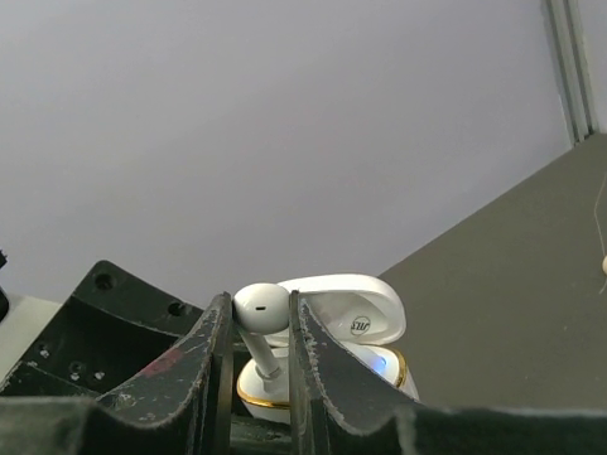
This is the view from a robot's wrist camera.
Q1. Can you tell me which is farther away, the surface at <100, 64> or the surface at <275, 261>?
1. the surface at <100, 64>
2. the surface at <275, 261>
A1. 2. the surface at <275, 261>

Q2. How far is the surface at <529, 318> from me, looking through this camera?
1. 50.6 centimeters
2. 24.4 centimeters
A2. 1. 50.6 centimeters

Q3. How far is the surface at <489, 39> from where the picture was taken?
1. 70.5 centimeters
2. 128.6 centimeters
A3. 1. 70.5 centimeters

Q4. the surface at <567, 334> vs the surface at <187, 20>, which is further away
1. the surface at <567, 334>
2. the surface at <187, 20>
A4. 2. the surface at <187, 20>

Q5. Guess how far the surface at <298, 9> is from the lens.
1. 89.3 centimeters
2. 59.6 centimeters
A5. 2. 59.6 centimeters

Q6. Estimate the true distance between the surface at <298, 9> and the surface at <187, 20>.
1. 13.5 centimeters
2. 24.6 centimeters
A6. 1. 13.5 centimeters

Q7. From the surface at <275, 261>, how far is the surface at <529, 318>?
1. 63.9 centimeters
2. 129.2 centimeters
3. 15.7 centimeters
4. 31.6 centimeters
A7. 4. 31.6 centimeters

